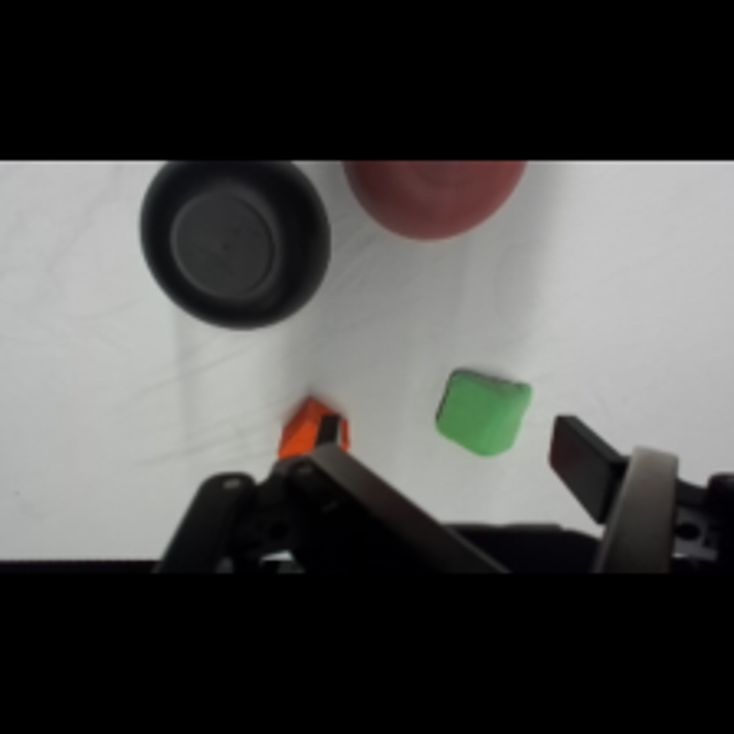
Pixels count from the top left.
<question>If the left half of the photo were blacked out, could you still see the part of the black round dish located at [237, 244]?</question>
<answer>no</answer>
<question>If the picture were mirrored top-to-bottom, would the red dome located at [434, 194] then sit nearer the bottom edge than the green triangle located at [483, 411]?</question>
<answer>yes</answer>
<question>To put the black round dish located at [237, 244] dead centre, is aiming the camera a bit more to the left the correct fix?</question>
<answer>yes</answer>
